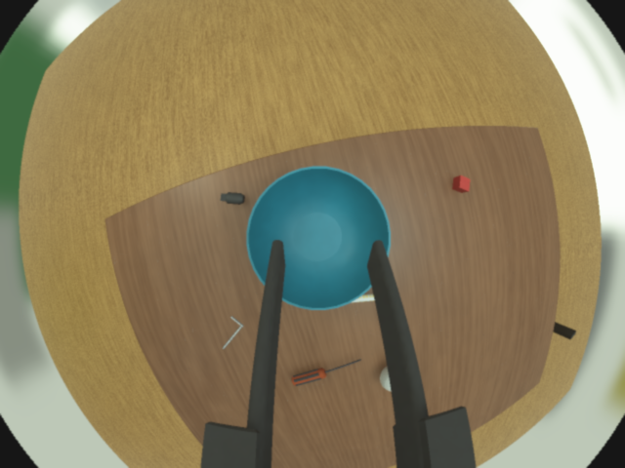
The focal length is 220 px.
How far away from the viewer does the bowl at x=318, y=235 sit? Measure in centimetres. 35.4 centimetres
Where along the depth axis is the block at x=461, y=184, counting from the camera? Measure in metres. 0.333 metres
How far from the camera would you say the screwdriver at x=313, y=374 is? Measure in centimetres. 34.7 centimetres
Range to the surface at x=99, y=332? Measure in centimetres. 131.8 centimetres
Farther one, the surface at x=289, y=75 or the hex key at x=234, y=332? the surface at x=289, y=75
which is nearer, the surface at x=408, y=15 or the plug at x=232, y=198 the plug at x=232, y=198
